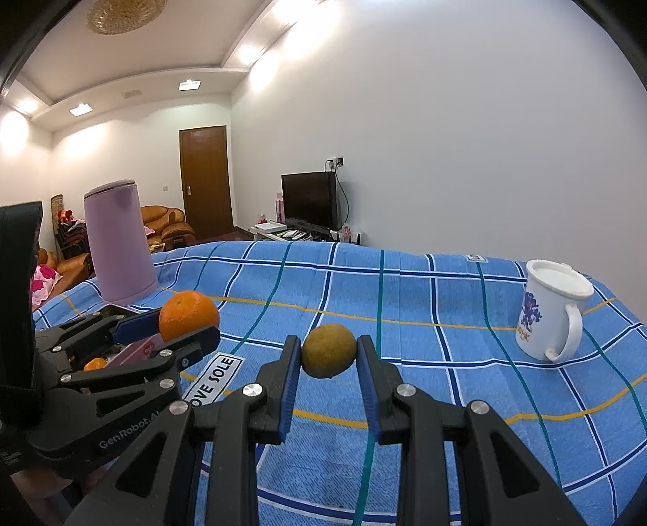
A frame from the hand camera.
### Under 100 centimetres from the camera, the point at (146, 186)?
No

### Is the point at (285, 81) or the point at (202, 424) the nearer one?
The point at (202, 424)

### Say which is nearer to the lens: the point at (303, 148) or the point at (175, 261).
The point at (175, 261)

